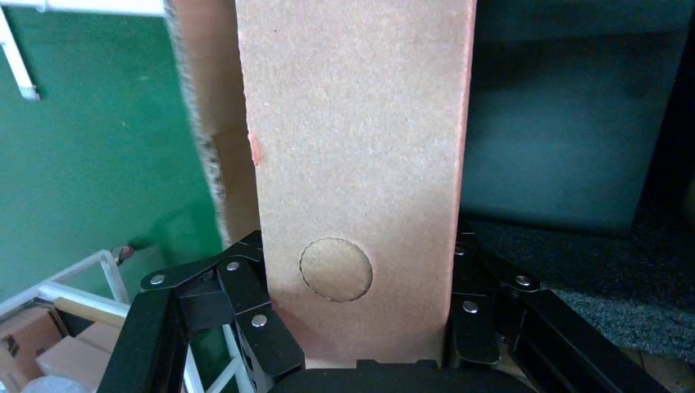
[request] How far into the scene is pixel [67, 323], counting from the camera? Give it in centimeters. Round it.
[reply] 102
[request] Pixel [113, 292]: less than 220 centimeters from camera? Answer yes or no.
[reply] yes
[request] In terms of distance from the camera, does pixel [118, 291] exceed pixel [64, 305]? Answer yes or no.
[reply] yes
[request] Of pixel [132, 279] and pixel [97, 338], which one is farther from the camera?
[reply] pixel [132, 279]
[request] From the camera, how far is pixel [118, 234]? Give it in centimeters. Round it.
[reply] 127
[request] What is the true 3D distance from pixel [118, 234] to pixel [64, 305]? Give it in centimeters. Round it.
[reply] 32
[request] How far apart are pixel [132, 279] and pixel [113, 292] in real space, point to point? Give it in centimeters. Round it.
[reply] 21
